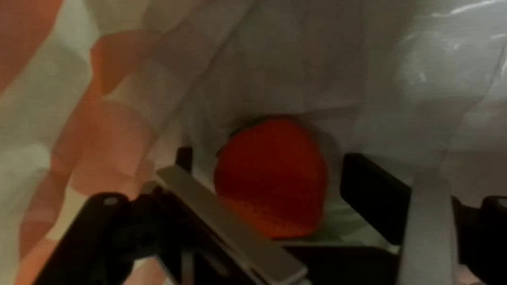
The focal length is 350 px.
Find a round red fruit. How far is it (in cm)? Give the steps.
Location: (271, 175)
Opposite edges: (213, 177), (328, 177)
Size in pixels = 328 − 213 = 115 px
True size ≈ 4.6 cm
Distance from the camera = focal length × true size ÷ size in pixels = 350 × 4.6 ÷ 115 = 14.0 cm
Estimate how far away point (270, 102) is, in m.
0.151
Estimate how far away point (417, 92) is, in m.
0.136
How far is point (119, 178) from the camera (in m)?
0.172
